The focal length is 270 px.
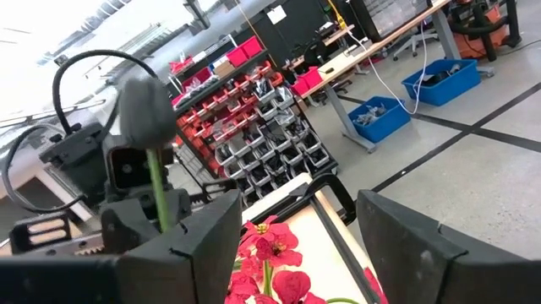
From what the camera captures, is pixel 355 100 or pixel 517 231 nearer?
pixel 517 231

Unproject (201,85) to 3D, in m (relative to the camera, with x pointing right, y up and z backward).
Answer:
(-0.577, 0.558, -2.242)

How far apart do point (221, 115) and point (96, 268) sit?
7.726 feet

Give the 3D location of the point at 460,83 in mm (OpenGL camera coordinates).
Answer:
(1618, 602, -2309)

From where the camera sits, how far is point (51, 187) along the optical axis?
4452 millimetres

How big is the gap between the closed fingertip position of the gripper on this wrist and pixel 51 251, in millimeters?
211

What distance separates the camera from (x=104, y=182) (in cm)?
29.1

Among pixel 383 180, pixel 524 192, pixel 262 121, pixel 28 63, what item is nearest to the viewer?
pixel 524 192

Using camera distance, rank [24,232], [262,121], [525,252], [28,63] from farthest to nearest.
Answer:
[28,63], [262,121], [525,252], [24,232]

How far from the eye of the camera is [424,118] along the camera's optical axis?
236.7cm

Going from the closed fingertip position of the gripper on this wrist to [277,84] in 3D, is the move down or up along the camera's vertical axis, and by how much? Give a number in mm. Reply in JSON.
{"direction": "up", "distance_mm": 571}

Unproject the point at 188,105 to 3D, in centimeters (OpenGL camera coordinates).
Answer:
(-68.5, 39.6, -222.9)

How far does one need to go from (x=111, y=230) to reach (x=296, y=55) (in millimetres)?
4594

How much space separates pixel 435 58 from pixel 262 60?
7.117 ft

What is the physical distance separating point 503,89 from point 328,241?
91.98 inches

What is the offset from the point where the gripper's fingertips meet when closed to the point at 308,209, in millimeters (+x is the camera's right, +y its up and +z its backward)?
(83, -124, -575)

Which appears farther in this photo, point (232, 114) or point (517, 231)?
point (232, 114)

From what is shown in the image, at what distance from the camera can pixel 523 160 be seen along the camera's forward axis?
1.451 m

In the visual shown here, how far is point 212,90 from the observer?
219.9 centimetres

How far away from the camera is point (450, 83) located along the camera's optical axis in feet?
7.576

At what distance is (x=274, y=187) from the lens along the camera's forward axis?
241.3cm

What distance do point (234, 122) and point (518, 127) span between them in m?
1.951

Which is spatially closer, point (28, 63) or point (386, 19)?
point (386, 19)

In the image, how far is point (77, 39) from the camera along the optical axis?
3618mm

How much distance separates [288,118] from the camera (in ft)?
7.398

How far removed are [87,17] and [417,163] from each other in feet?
13.525

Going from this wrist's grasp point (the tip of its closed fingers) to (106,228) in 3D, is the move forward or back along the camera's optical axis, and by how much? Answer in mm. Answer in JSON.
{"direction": "forward", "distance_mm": 104}
